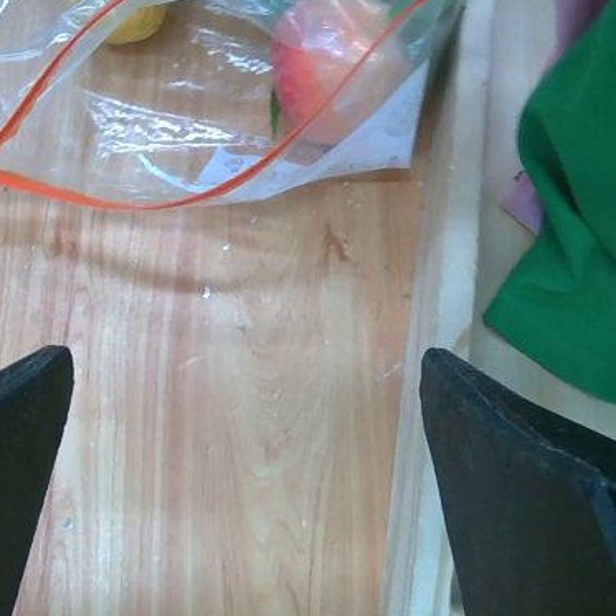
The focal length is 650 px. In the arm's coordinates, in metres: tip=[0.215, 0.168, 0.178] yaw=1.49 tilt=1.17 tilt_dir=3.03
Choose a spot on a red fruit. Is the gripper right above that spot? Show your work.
Red fruit: at (329, 30)
Where the gripper would land: (233, 427)
Error right in the picture ≈ 0.040 m
Error up in the picture ≈ 0.170 m
Picture right, in the arm's axes = (cos(yaw), sin(yaw)) = (cos(1.49), sin(1.49)) = (0.081, 0.997)
Picture up, in the arm's axes = (-sin(yaw), cos(yaw)) = (-0.997, 0.081)
Move = error right × picture right + error up × picture up = 0.040 × (0.081, 0.997) + 0.170 × (-0.997, 0.081) = (-0.166, 0.054) m
Goal = tip + move = (0.215, 0.168) + (-0.166, 0.054) = (0.049, 0.222) m
Length of the move = √((-0.166)² + 0.054²) = 0.175 m
Lined up (within 0.02 m)? 0.175 ≥ 0.02, so no
